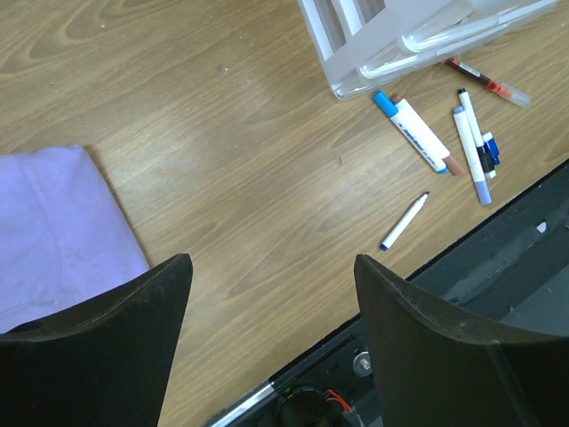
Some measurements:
(1) How far away from the viewer does point (323, 377) sit?
a. 70 cm
b. 23 cm
c. 40 cm
Solution: c. 40 cm
(2) How far away does point (292, 381) sit from the point where this was shot?
a. 19 cm
b. 14 cm
c. 40 cm
d. 28 cm
Solution: c. 40 cm
(3) depth of point (86, 35)
a. 16 cm
b. 60 cm
c. 31 cm
d. 8 cm
Solution: c. 31 cm
